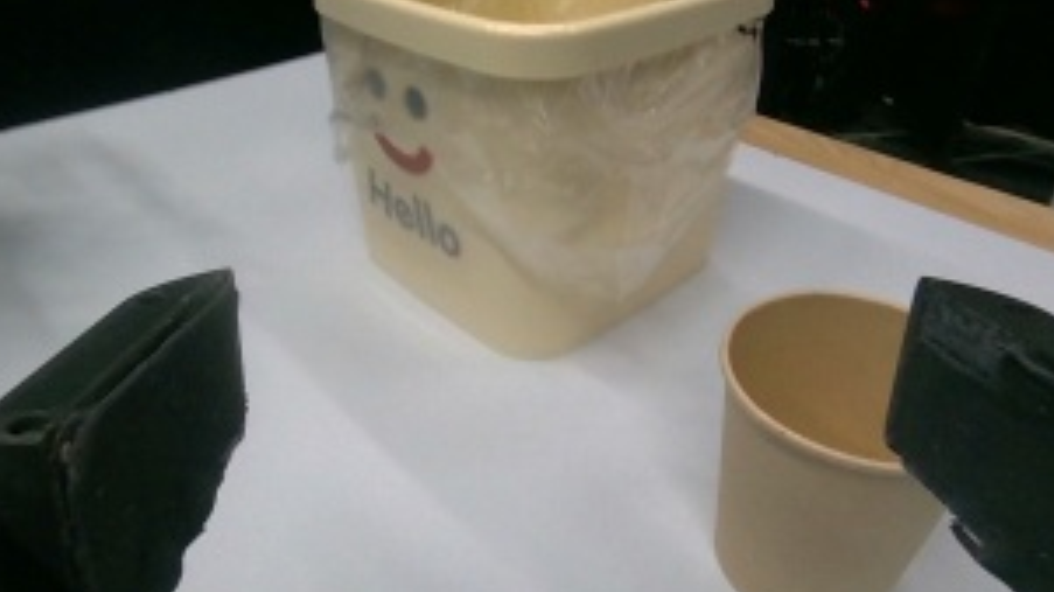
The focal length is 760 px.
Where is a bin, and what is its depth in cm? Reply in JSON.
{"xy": [537, 36], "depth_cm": 24.6}
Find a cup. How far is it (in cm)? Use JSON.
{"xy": [828, 513], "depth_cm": 19.3}
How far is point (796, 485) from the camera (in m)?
0.193
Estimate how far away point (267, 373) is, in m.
0.330
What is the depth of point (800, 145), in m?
0.560
